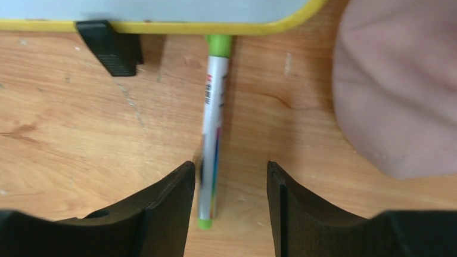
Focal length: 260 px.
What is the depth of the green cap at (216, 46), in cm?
13.0
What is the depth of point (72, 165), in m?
0.155
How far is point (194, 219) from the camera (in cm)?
16.1
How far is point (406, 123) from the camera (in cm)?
10.4
